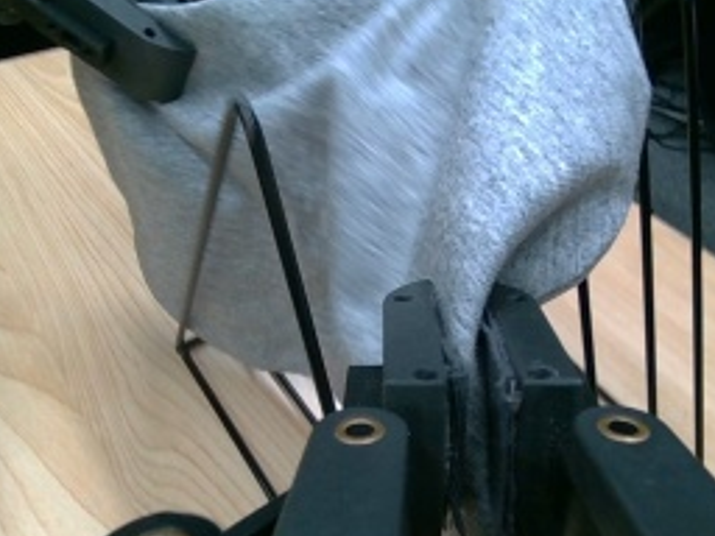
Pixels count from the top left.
**Question:** What's the depth to the spot at x=277, y=475?
A. 0.26m
B. 1.21m
C. 2.62m
D. 0.56m
**Answer:** A. 0.26m

**Question:** Which lies at the greater depth: the spot at x=372, y=311 or the spot at x=666, y=188?
A. the spot at x=666, y=188
B. the spot at x=372, y=311
**Answer:** A. the spot at x=666, y=188

**Question:** In this picture, how far from the camera is the spot at x=657, y=194?
A. 0.61m
B. 1.44m
C. 0.94m
**Answer:** B. 1.44m

**Question:** Please tell me the depth of the spot at x=445, y=221 as seen from the camera.
A. 0.10m
B. 0.05m
C. 0.07m
**Answer:** A. 0.10m

**Question:** From this vantage point, how far off is the spot at x=565, y=154?
A. 0.20m
B. 0.10m
C. 0.42m
**Answer:** B. 0.10m

